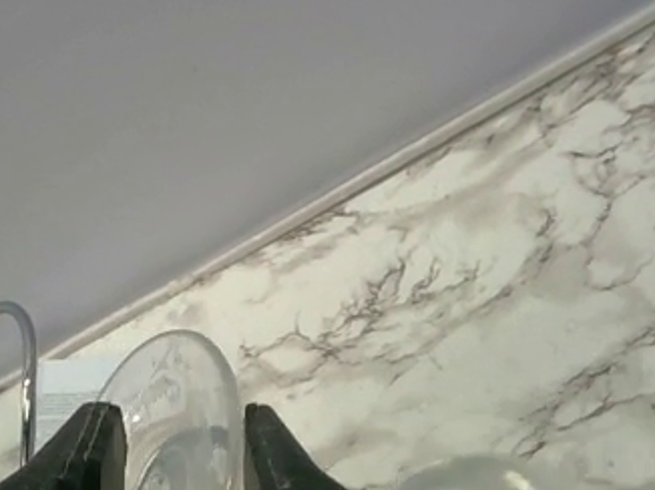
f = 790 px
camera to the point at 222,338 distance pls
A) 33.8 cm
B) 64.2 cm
B)
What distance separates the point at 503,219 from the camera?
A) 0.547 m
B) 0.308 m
A)
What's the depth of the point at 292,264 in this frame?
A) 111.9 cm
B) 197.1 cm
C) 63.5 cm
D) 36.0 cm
C)
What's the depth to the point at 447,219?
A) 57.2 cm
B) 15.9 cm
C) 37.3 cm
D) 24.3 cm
A)
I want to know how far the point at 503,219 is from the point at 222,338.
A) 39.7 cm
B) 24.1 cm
B)
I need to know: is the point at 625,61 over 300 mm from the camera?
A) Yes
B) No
A)
